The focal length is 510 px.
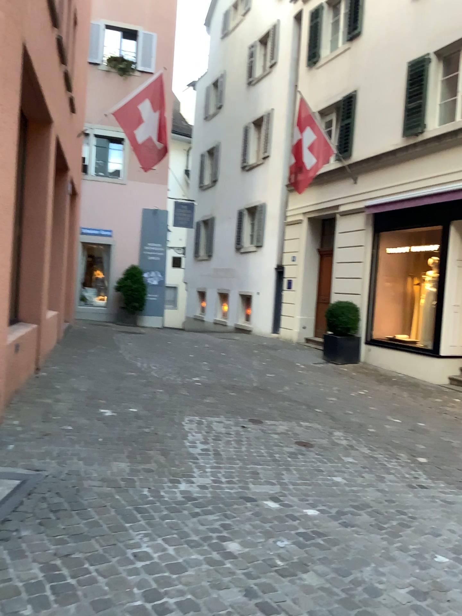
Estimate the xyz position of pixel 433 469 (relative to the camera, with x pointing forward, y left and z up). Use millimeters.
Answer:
(4852, -1920, -1588)

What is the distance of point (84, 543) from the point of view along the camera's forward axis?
98.2 inches

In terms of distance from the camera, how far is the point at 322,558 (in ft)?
8.98

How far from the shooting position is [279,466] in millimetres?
4238

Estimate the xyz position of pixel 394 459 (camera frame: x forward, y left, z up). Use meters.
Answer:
(4.97, -1.59, -1.53)

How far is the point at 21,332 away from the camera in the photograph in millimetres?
4344

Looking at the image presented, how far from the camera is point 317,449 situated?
489cm

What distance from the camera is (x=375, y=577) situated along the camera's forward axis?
2625mm

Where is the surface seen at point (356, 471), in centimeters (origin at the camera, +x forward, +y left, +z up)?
(440, -108, -146)

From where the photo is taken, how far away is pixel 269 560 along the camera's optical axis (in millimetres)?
2611

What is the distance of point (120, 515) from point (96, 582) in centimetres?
65

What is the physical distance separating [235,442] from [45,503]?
2205mm

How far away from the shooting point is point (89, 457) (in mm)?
3760

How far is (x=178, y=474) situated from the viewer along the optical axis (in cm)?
370
